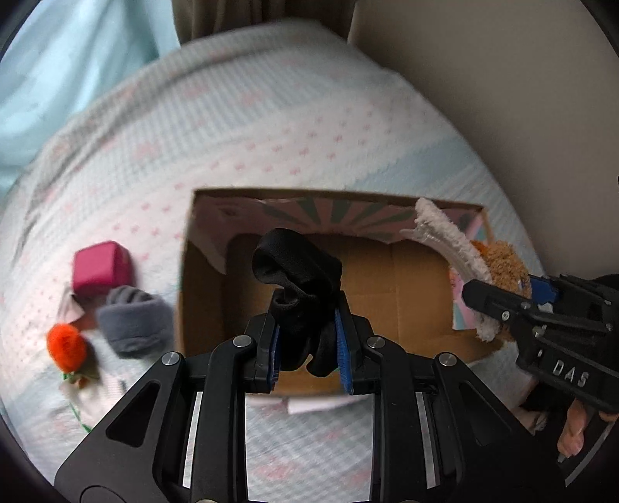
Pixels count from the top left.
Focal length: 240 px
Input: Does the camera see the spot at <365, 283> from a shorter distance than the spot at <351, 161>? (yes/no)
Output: Yes
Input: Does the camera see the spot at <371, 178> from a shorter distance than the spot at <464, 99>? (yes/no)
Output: Yes
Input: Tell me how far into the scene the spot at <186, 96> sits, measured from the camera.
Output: ~0.369 m
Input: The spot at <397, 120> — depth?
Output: ~0.420 m
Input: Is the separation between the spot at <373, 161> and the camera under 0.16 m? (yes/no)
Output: No
